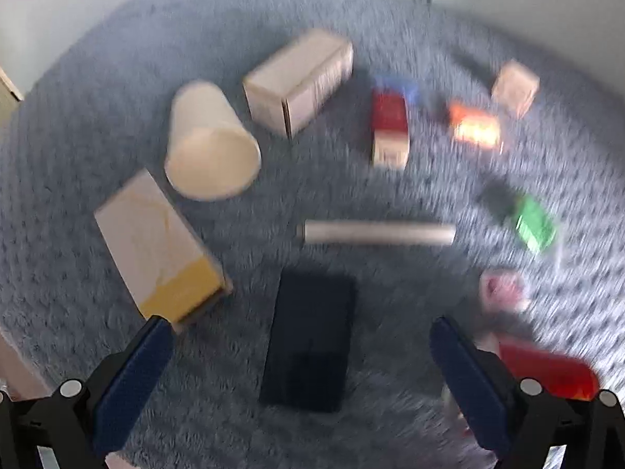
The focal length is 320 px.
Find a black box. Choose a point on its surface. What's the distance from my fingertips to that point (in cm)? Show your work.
Where the fingertips would meet: at (301, 319), depth: about 13.1 cm
Black box: at (308, 340), depth: about 18.0 cm
Forward = object depth - fingertip depth = 18.0 - 13.1 = 4.9 cm
Right of the fingertips: about 0.4 cm
Down from the fingertips: about 2.6 cm
Straight-line distance = sqrt(forward^2 + right^2 + down^2) = sqrt(4.9^2 + 0.4^2 + 2.6^2) = 5.6 cm
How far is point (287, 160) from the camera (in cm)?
25.1
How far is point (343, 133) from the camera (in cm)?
25.9
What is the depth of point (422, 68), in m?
0.29
